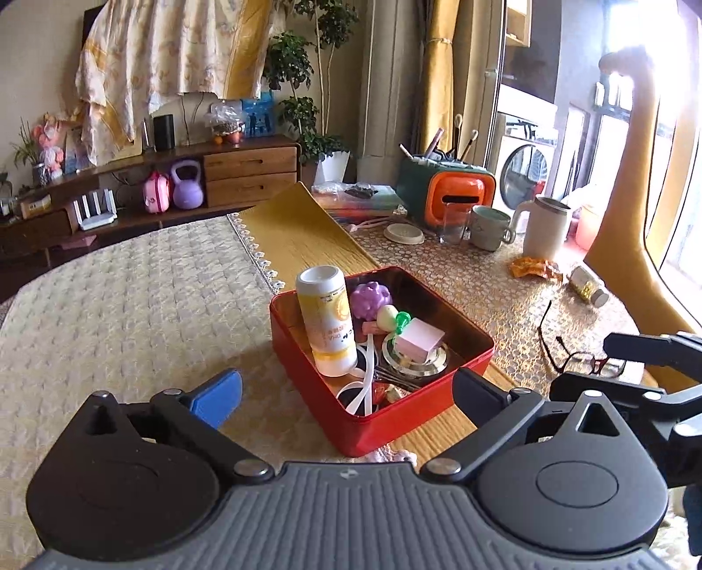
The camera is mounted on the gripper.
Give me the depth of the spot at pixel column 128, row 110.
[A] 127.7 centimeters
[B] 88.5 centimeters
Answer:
A
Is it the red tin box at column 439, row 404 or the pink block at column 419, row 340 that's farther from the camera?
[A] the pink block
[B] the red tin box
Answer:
A
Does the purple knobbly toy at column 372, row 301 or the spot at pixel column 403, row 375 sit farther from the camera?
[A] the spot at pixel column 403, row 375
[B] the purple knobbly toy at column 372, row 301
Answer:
B
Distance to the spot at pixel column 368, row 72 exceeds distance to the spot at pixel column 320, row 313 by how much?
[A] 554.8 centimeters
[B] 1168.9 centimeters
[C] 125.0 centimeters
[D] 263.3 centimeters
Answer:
C
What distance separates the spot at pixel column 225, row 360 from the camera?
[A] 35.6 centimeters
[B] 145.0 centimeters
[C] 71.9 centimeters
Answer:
A
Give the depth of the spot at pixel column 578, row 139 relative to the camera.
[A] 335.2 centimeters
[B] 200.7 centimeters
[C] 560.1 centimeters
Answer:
B
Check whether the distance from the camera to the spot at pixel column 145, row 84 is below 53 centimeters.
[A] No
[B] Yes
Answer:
A
